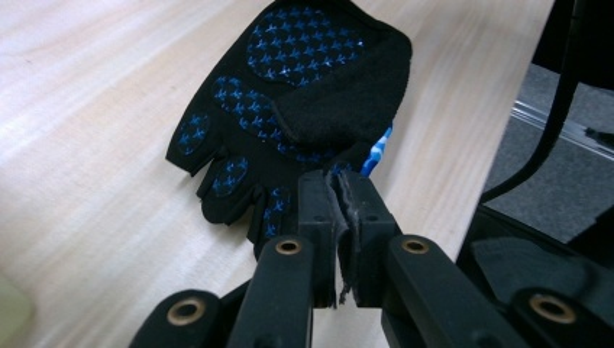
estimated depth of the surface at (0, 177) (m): 0.14
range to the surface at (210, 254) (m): 0.13
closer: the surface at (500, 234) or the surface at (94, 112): surface at (94, 112)
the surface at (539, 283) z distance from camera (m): 0.21
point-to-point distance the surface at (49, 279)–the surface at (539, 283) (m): 0.28
